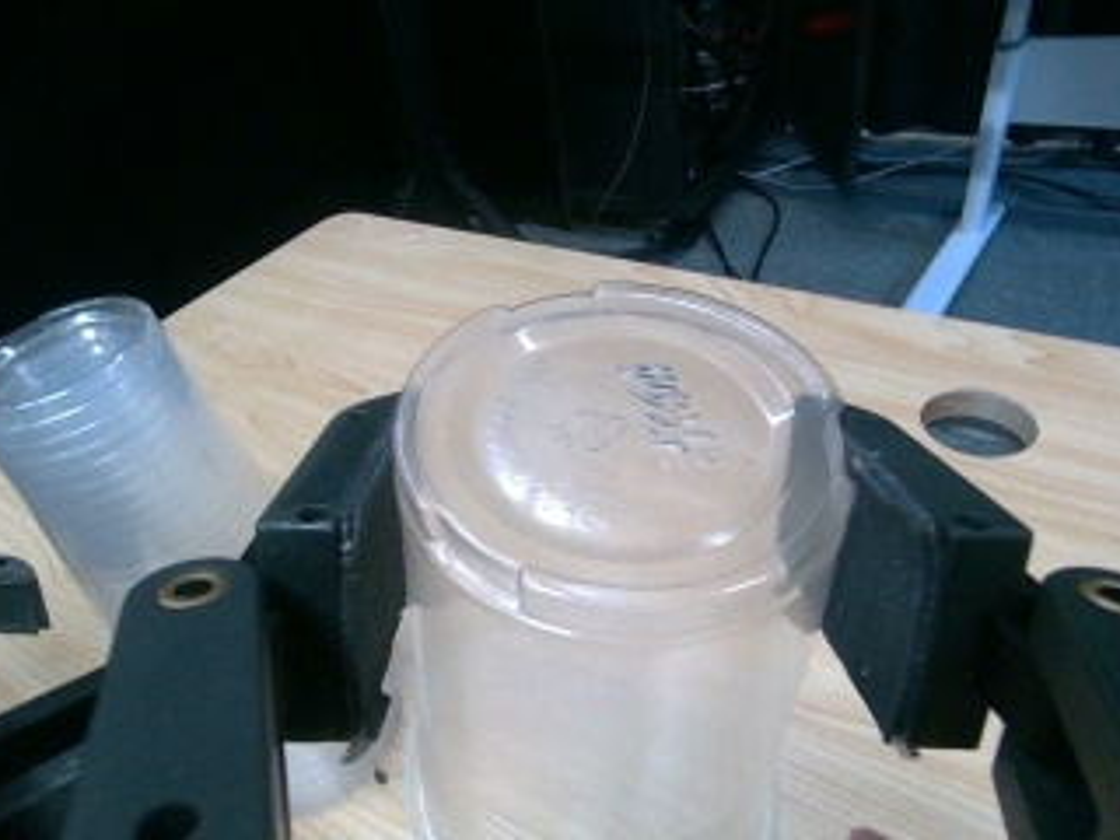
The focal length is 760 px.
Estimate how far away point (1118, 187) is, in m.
1.618
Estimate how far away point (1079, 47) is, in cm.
127.8
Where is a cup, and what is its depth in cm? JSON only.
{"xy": [624, 484], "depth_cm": 8.5}
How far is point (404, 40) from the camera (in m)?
1.456
